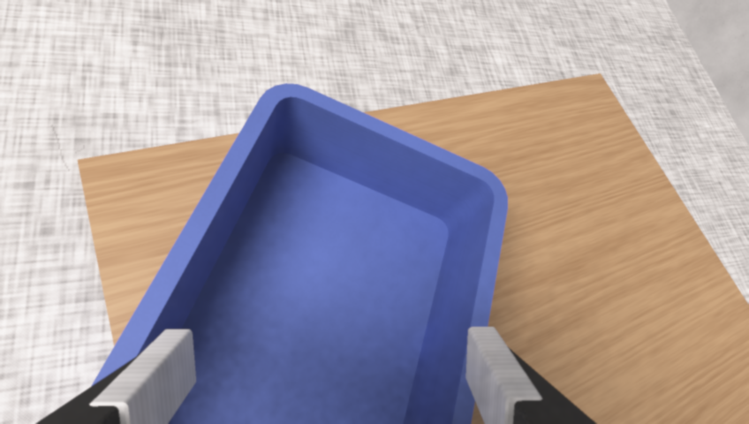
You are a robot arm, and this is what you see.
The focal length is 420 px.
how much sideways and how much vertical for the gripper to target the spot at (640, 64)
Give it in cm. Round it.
24 centimeters to the right; 12 centimeters up

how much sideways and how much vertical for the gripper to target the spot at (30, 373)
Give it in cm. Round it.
11 centimeters to the left; 2 centimeters down

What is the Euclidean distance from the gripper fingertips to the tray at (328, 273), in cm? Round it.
7 centimeters

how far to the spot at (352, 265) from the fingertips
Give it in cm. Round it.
7 centimeters

